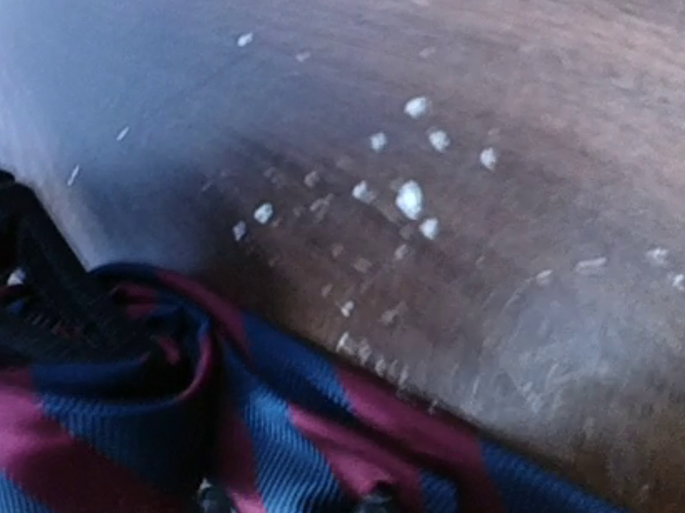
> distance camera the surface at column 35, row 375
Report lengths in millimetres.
101
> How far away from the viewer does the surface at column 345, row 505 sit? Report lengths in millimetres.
99
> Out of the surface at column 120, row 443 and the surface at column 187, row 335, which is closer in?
surface at column 120, row 443
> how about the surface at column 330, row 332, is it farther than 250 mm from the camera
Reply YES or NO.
NO
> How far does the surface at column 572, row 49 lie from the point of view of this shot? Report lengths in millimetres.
71
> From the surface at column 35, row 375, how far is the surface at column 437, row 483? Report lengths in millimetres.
79
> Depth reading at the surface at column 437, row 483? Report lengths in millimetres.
87
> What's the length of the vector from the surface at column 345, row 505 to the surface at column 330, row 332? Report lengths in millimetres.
34
